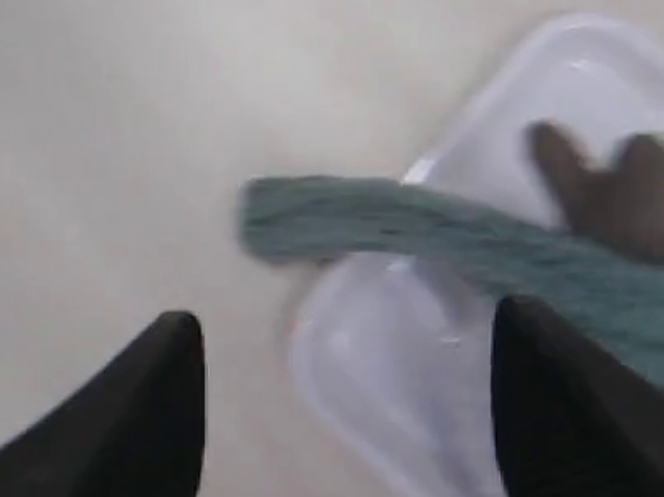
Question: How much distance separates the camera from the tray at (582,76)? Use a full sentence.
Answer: The image puts the tray at (582,76) at a depth of 31.5 centimetres.

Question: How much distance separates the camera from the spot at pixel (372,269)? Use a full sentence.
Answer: The image puts the spot at pixel (372,269) at a depth of 31.4 centimetres.

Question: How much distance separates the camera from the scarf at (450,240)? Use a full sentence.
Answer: The image puts the scarf at (450,240) at a depth of 30.8 centimetres.

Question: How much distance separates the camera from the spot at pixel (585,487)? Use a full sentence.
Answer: The image puts the spot at pixel (585,487) at a depth of 8.7 centimetres.

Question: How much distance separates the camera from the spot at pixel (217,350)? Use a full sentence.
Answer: The image puts the spot at pixel (217,350) at a depth of 31.6 centimetres.

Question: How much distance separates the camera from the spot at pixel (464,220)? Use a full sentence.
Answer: The image puts the spot at pixel (464,220) at a depth of 30.8 centimetres.

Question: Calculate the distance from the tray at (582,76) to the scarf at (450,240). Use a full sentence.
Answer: The estimated distance from the scarf at (450,240) to the tray at (582,76) is 8.3 centimetres.

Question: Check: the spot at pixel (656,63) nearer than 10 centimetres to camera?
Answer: No

